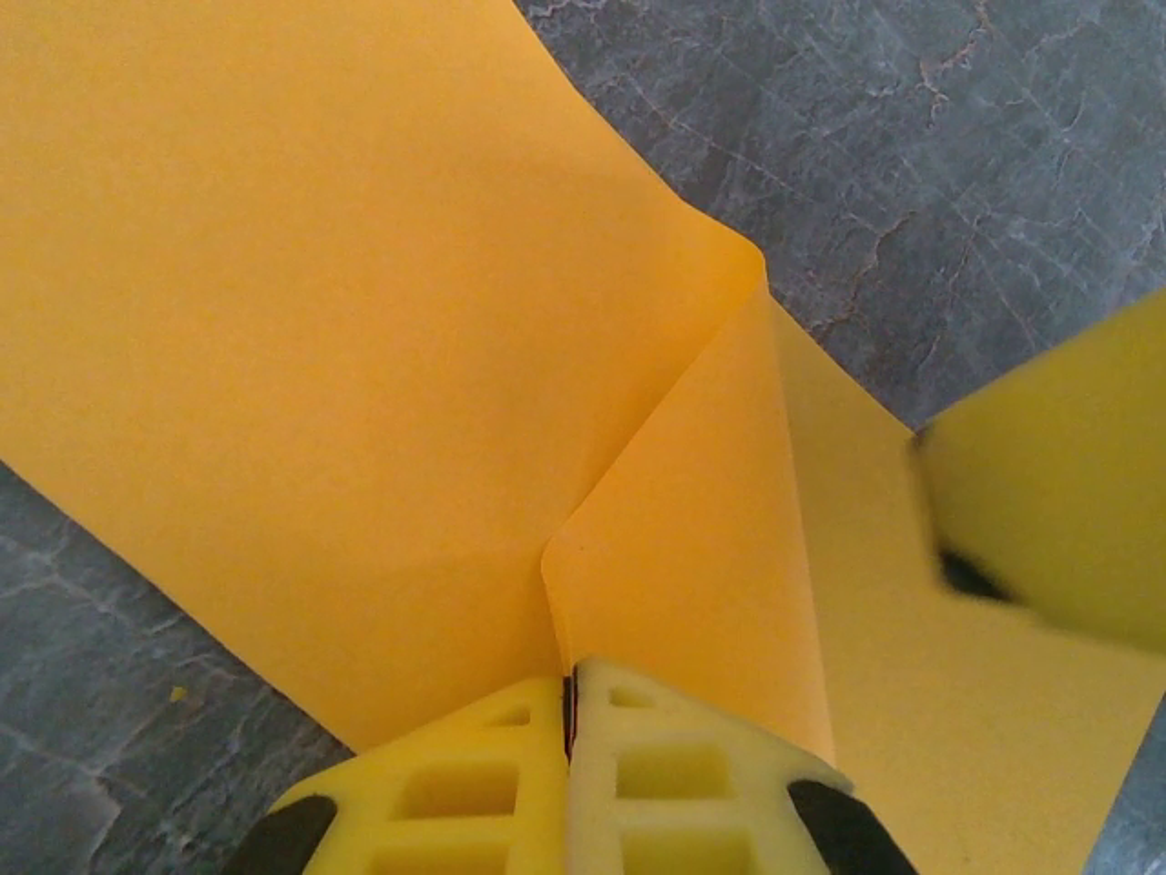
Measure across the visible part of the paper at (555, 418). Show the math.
True span ~ 9.6 cm
Edge pixels: (312, 712), (717, 224)
Span in pixels = sqrt((717 - 312)**2 + (712 - 224)**2) = 634 px
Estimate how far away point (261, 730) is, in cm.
8.2
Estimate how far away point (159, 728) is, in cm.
7.9
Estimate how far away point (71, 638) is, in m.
0.077
